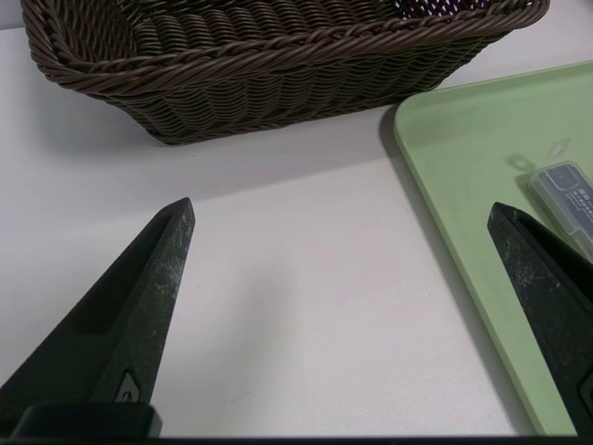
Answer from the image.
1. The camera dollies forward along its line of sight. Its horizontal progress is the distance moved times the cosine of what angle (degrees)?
63
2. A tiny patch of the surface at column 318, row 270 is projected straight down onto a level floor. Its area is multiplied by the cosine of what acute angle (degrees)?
0
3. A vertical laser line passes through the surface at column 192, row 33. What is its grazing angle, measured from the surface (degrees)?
87
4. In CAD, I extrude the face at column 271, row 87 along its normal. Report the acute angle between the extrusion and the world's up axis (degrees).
68
